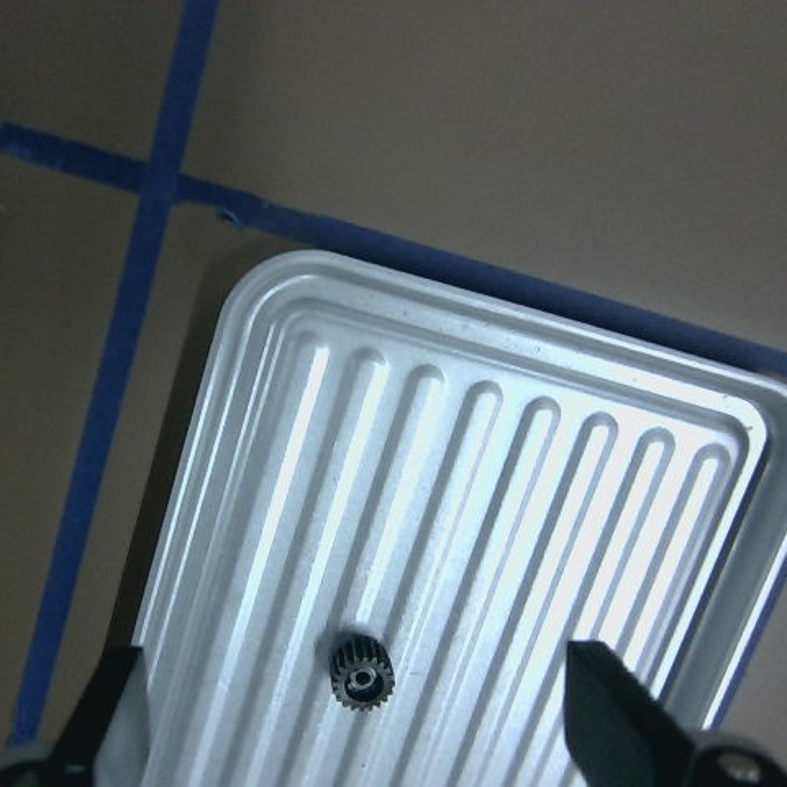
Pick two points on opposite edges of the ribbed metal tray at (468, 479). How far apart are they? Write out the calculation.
True span: about 20.3 cm
Opposite edges: (171, 499), (743, 659)
Apparent span = sqrt((743 - 171)^2 + (659 - 499)^2) = 594 px
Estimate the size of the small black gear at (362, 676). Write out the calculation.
True span: about 2.3 cm
Opposite edges: (345, 642), (377, 706)
Apparent span = sqrt((377 - 345)^2 + (706 - 642)^2) = 72 px
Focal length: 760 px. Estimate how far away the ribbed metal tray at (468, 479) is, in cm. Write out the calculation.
Depth = focal length * true span / apparent span = 760 * 20.3 / 594 = 26.0 cm
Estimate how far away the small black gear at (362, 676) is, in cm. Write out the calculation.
Depth = focal length * true span / apparent span = 760 * 2.3 / 72 = 24.3 cm
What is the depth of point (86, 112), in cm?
22.9
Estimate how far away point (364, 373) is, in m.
0.245
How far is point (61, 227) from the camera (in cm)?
23.5
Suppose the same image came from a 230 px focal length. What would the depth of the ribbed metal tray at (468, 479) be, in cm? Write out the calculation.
Depth = focal length * true span / apparent span = 230 * 20.3 / 594 = 7.9 cm
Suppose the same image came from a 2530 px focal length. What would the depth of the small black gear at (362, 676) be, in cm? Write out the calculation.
Depth = focal length * true span / apparent span = 2530 * 2.3 / 72 = 80.8 cm
